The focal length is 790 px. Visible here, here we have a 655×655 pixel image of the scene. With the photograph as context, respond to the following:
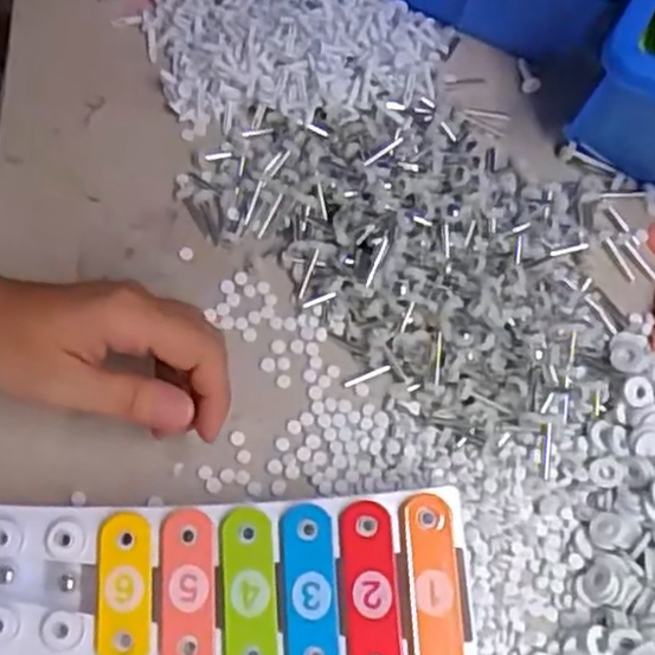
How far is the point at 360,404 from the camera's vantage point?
42.4 centimetres

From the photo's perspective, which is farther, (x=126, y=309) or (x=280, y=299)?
(x=280, y=299)

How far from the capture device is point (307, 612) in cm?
35.7

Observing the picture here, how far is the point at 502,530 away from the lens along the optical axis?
409 millimetres

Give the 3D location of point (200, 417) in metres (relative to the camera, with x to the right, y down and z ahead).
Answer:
(-0.058, 0.041, 0.363)

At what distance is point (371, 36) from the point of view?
0.464 m

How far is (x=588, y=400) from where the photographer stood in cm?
42.8

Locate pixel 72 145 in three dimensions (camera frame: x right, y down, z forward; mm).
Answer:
(-148, -106, 450)

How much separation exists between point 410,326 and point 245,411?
98mm

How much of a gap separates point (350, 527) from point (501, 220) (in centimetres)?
18.9

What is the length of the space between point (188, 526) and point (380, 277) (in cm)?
16.1

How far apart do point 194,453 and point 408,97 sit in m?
0.240

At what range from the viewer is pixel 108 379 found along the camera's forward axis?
352mm

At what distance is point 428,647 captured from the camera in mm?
362

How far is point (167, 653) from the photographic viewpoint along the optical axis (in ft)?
1.142

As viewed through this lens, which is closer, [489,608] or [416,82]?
[489,608]

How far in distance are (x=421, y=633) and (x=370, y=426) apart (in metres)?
0.104

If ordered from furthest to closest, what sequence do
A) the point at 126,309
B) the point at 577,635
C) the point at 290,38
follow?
the point at 290,38, the point at 577,635, the point at 126,309

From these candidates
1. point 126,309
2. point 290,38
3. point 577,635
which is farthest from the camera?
point 290,38

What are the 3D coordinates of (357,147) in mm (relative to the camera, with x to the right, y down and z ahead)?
(17, -104, 460)

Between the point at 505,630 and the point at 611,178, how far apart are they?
25.9cm

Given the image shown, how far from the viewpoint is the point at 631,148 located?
460mm

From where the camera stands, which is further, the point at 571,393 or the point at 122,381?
the point at 571,393
